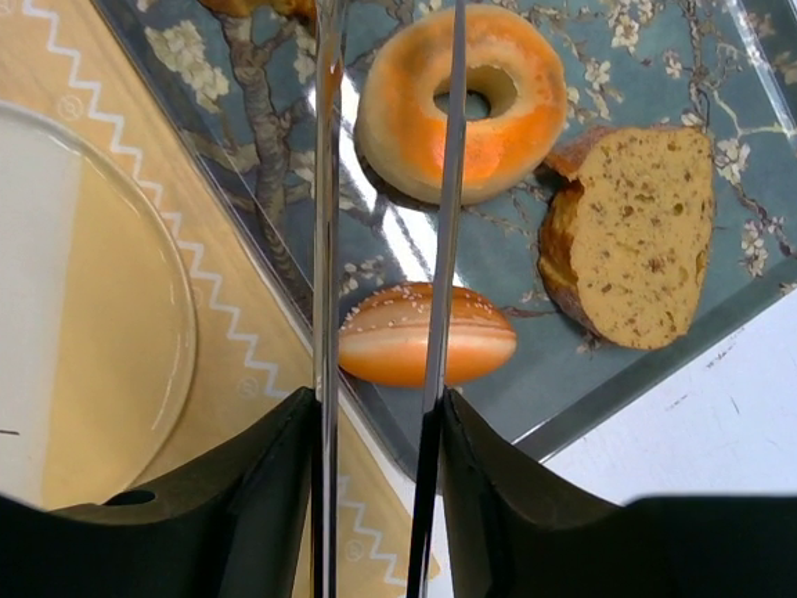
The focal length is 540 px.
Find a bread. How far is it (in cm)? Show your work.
Position in the image: (635, 236)
Edge pixels: (614, 344), (636, 128)
Size in the image = √((636 - 614)² + (344 - 128)²) = 217 px
Real size ≈ 10.7 cm
Distance = focal length · real size / size in the image = 540 · 10.7 / 217 = 26.6 cm
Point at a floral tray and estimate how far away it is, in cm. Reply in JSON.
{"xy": [731, 111], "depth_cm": 30.0}
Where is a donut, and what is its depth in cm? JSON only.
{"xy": [522, 132], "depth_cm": 24.1}
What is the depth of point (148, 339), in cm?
25.9
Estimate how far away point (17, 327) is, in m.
0.248
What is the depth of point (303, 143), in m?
0.265
